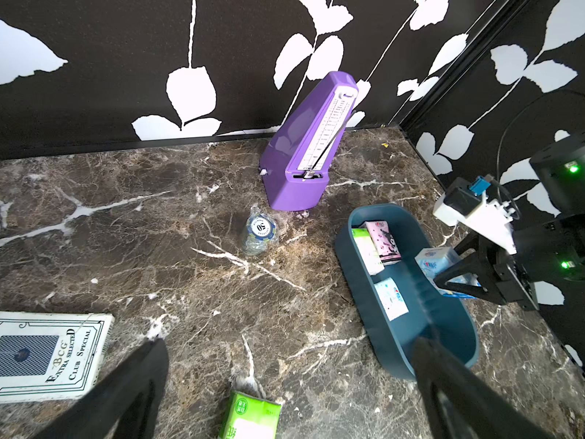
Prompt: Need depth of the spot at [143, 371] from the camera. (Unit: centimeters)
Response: 8.2 centimeters.

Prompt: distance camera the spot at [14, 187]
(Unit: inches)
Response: 11.3 inches.

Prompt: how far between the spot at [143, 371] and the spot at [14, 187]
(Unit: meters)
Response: 0.353 meters.

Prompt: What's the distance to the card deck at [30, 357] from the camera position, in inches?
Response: 8.6 inches.

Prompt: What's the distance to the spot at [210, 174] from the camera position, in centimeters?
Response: 39.9 centimeters.

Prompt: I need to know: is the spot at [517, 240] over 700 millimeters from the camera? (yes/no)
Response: No.

